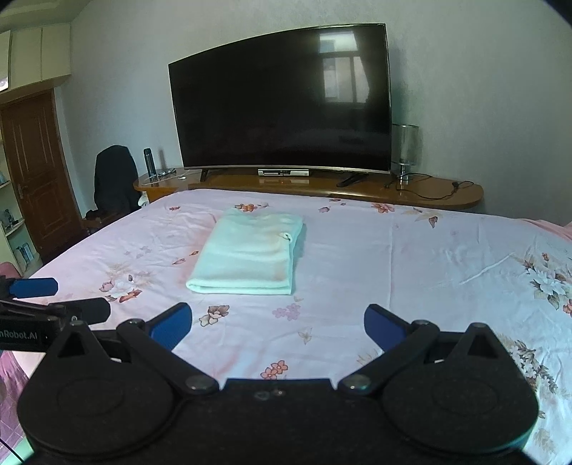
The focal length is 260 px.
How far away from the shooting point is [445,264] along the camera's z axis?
47.3cm

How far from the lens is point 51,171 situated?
2303 mm

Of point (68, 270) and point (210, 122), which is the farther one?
point (210, 122)

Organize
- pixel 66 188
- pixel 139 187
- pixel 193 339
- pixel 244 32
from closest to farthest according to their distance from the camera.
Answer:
pixel 193 339
pixel 244 32
pixel 139 187
pixel 66 188

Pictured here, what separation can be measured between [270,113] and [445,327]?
1.172 metres

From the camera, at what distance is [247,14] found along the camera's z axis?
116.0 centimetres

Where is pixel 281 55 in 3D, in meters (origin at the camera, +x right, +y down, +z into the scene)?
(0.014, -0.859, 1.015)

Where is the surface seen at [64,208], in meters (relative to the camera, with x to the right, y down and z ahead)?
(-2.671, -0.446, 2.574)

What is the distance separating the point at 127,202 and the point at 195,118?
4.298 ft

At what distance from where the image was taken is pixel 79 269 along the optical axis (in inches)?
21.59

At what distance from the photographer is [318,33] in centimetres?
90.1

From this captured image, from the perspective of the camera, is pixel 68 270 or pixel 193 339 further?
pixel 68 270

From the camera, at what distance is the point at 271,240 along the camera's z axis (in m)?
0.539

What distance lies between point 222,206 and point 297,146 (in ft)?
1.971

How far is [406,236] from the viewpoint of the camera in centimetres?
58.1

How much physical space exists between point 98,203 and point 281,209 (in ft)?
7.738

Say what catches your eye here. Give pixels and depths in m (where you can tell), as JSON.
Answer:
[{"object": "pink floral bedsheet", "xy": [410, 257], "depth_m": 0.507}, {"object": "wooden door", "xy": [39, 171]}, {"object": "wooden console", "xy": [429, 195], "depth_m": 1.027}, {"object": "pale mint cloth", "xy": [248, 255], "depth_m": 0.510}, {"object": "large dark TV", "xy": [282, 100], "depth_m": 1.133}]

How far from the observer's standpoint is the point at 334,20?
1.031 metres
